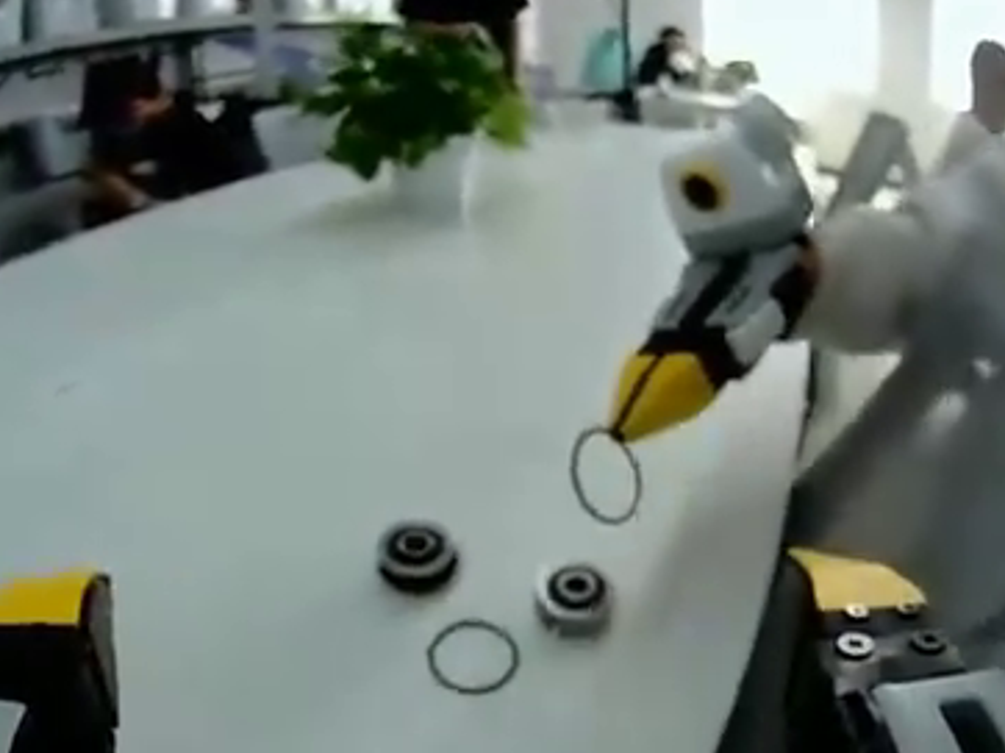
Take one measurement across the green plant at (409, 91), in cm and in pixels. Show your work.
Real size ~ 30.9 cm
Edge pixels: (311, 113), (504, 70)
Size in pixels = sqrt((504 - 311)**2 + (113 - 70)**2) = 198 px
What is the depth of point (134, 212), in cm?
152.2
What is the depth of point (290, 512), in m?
0.355
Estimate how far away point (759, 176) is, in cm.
25.9
